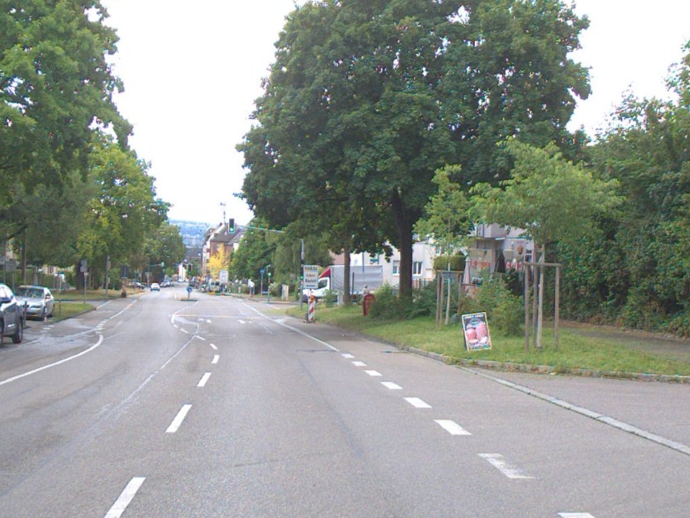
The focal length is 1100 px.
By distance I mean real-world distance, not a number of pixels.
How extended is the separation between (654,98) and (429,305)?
40.6 ft

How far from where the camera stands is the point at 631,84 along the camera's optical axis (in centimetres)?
3361

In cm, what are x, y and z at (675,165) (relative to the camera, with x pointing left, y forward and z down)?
(-883, 2979, -238)

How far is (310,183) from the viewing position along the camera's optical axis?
4628 cm

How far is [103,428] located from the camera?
41.2 feet

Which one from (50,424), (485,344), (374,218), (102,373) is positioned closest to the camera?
(50,424)

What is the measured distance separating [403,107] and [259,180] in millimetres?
6693

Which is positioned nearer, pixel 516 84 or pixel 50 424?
pixel 50 424

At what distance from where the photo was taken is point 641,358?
72.5 feet

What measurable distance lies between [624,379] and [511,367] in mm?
3412

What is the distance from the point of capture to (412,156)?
4789cm

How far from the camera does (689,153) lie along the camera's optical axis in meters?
29.7

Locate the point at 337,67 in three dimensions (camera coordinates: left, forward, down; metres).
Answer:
(0.29, 42.81, -7.08)

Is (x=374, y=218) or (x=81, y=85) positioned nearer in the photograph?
(x=81, y=85)

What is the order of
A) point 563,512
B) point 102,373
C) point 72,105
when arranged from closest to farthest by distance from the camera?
1. point 563,512
2. point 102,373
3. point 72,105

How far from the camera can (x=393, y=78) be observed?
44.0m

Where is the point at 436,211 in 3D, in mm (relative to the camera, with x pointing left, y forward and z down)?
(-2994, 36075, -1463)

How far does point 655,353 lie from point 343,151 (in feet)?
76.5

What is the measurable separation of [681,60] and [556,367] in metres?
12.1

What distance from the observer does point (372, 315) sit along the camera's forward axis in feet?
156

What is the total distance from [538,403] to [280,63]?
31.9 meters

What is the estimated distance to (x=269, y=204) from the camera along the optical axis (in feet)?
154

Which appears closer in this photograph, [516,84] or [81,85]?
[81,85]
